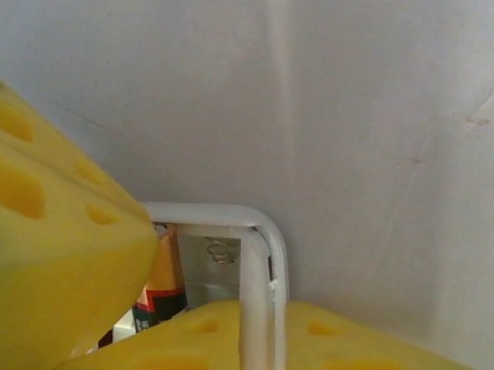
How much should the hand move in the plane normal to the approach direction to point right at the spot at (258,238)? left 1 mm / up 17 mm
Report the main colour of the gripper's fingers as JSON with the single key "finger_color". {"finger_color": "yellow"}
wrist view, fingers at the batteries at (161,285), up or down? up
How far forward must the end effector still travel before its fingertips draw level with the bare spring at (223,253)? 6 mm
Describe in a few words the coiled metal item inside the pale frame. a small metal spring
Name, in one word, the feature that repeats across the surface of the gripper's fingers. holes
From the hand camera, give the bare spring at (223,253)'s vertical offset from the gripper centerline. up 13 mm
